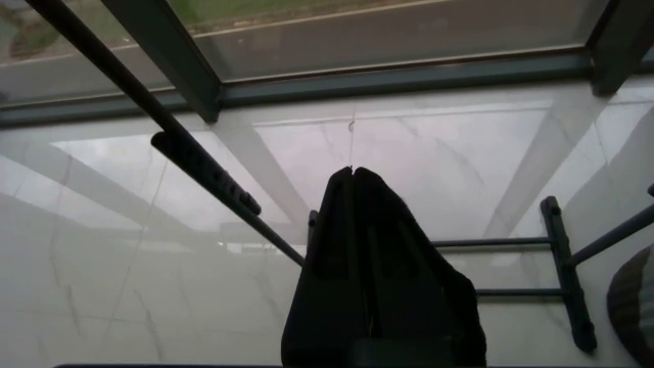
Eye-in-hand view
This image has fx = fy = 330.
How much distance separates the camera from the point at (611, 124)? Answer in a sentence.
From the lens, the point at (611, 124) is about 105.7 cm away.
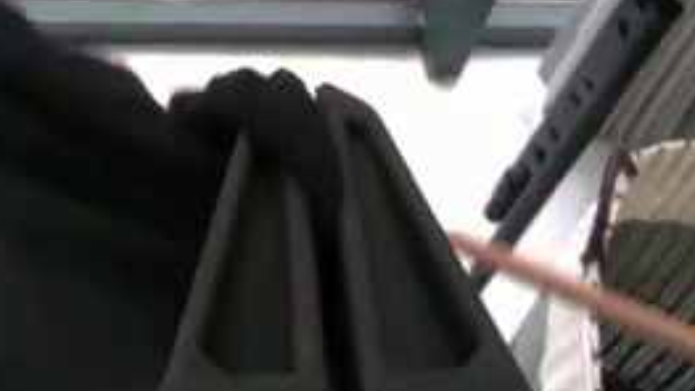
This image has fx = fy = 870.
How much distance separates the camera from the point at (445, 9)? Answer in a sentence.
From the lens, the point at (445, 9) is about 153.0 cm away.
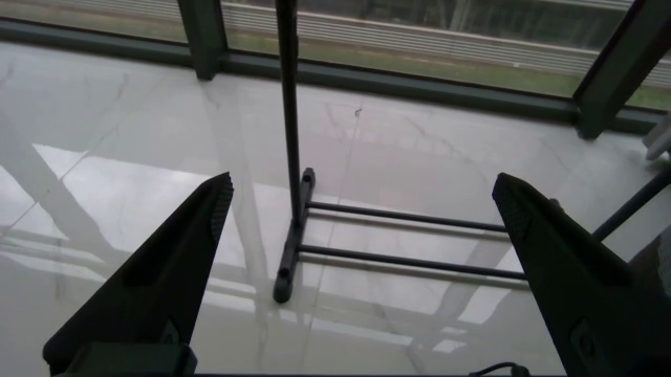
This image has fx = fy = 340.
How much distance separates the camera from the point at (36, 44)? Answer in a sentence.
From the lens, the point at (36, 44) is about 144.3 cm away.
